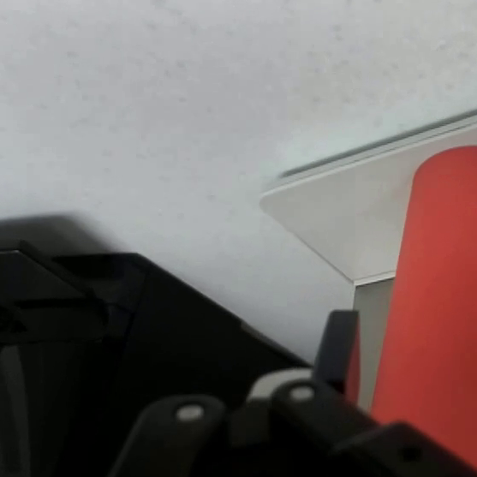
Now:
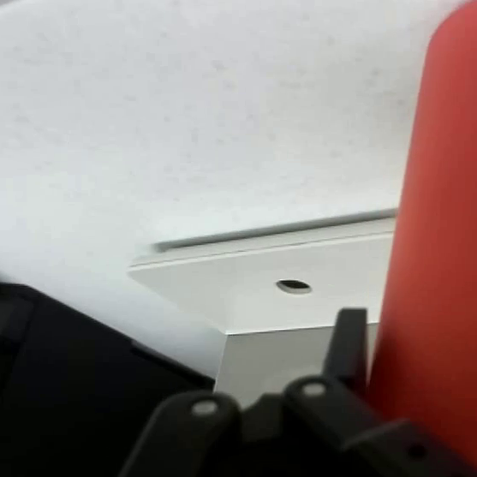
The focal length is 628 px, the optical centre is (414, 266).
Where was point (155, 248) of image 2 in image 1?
[286, 174]
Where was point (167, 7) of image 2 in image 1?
out of view
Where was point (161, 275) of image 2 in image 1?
[295, 199]
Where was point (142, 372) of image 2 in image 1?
[252, 356]
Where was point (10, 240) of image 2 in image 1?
[128, 188]
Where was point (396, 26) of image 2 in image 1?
out of view
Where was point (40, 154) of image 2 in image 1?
[174, 51]
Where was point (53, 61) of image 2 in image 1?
out of view
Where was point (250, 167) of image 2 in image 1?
[407, 35]
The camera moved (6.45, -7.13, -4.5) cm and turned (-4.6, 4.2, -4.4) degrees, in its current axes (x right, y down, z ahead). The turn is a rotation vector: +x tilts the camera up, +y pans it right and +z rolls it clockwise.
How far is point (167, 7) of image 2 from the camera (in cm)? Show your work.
Same point in image 1: out of view, so can't triangulate
Estimated depth ≈ 22.1 cm
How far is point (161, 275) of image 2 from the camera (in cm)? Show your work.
Same point in image 1: (295, 199)
Lens distortion: small
Without the rotation = (295, 199) rotated by (4.6, -4.2, 4.4) degrees = (252, 135)
Disparity in y = 135 − 275 = -140 px
Pixels from centre = 135 − 266 = -131 px
Depth = (focal length × move down − pixels from centre × move ahead) / disparity = (628 × (-7.13) − (-131) × (-4.5)) / (-140) = (-4477.64 − 589.5) / (-140) = -5067.14 / (-140) = 36.2 cm
